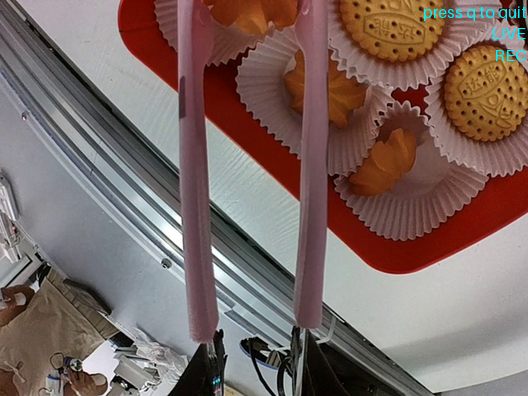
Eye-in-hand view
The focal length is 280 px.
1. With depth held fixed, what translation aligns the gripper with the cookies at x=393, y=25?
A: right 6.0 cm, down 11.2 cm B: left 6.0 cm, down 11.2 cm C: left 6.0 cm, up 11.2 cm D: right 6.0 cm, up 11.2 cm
D: right 6.0 cm, up 11.2 cm
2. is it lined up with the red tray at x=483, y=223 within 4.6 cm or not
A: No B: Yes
A: No
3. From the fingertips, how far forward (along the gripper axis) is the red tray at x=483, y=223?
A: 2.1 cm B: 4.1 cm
A: 2.1 cm
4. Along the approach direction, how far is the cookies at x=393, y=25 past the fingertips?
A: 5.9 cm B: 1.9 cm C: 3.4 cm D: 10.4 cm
A: 5.9 cm
